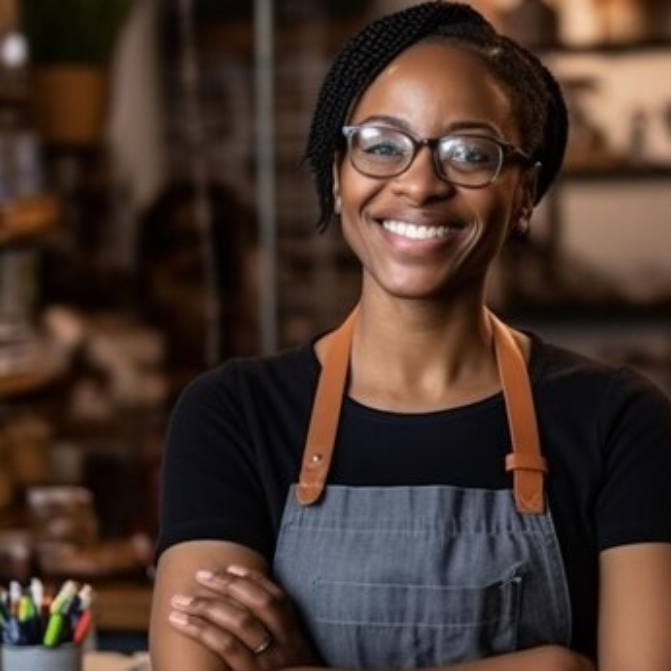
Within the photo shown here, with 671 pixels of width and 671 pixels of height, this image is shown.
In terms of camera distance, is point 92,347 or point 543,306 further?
point 543,306

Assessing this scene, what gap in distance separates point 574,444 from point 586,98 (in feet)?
22.2

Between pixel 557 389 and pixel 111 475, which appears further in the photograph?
pixel 111 475

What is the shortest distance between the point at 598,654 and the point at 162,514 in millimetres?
449

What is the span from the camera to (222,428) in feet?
7.43

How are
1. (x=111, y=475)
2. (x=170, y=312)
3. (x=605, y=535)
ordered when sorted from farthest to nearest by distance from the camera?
(x=170, y=312) > (x=111, y=475) > (x=605, y=535)

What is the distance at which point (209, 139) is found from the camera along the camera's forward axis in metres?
9.03

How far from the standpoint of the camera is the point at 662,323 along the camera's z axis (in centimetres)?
880

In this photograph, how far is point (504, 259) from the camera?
29.0ft

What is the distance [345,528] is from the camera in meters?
2.22

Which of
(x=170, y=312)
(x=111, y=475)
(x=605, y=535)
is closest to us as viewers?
(x=605, y=535)

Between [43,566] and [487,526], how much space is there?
88.6 inches

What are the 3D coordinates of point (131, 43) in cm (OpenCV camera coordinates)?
(-79, -113, 889)

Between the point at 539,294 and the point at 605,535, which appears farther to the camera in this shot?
the point at 539,294

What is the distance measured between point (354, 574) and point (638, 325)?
6723 millimetres

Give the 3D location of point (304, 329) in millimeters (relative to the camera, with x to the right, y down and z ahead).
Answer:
(-120, -22, 8839)

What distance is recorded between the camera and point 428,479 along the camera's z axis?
223cm

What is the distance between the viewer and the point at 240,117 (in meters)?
9.07

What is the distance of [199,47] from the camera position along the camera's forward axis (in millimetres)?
9032

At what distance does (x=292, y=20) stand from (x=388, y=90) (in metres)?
6.88

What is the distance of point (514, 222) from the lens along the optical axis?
7.49 feet

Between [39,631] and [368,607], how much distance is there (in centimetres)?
84

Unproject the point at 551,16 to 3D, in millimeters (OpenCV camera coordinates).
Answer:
(814, -1204, 8631)
